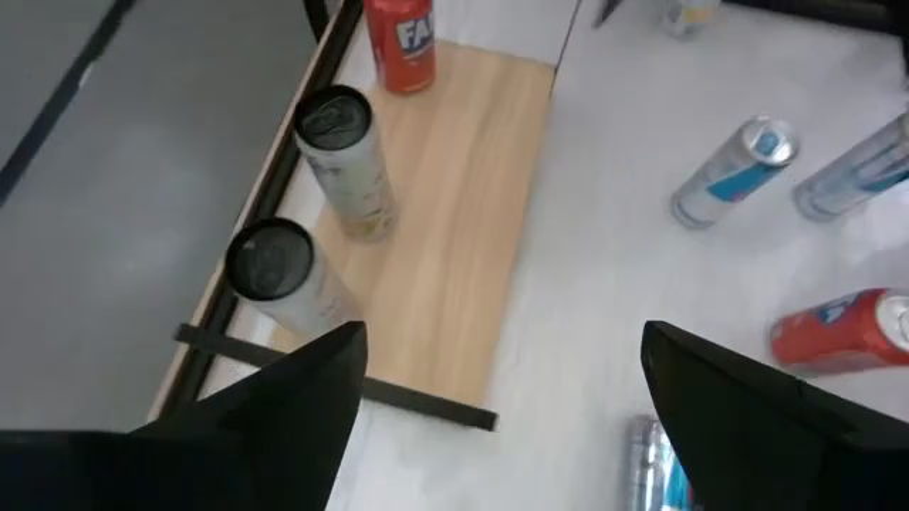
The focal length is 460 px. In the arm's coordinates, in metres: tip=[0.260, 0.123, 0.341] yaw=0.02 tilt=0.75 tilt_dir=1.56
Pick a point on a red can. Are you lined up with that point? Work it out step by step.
Red can: pixel (401, 43)
Spot straight below the gripper: (462, 421)
Gap right in the picture ≈ -0.057 m
Gap up in the picture ≈ 0.330 m
Picture right, in the arm's axes = (cos(yaw), sin(yaw)) = (cos(0.02), sin(0.02)) = (1.000, 0.020)
Picture up, in the arm's axes = (-sin(yaw), cos(yaw)) = (-0.020, 1.000)
Move = gap right · picture right + gap up · picture up = -0.057 · (1.000, 0.020) + 0.330 · (-0.020, 1.000) = (-0.064, 0.329) m
Target = tip + move = (0.260, 0.123) + (-0.064, 0.329) = (0.196, 0.452) m
Length of the move = √((-0.064)² + 0.329²) = 0.335 m
Lined up (within 0.02 m)? 0.335 ≥ 0.02, so no
